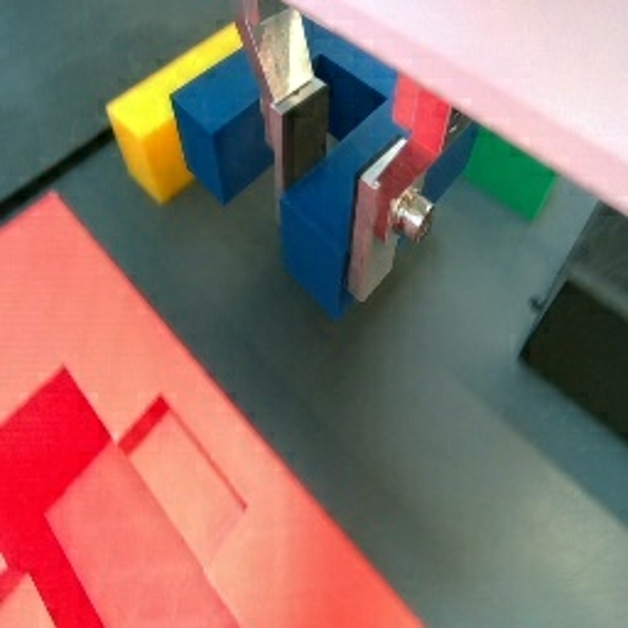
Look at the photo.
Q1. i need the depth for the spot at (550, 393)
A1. 18.3 cm.

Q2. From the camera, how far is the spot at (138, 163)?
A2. 23.2 cm.

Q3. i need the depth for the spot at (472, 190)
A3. 24.6 cm.

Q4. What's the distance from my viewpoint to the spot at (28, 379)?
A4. 12.6 cm.

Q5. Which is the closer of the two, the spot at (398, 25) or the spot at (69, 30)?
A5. The spot at (398, 25).

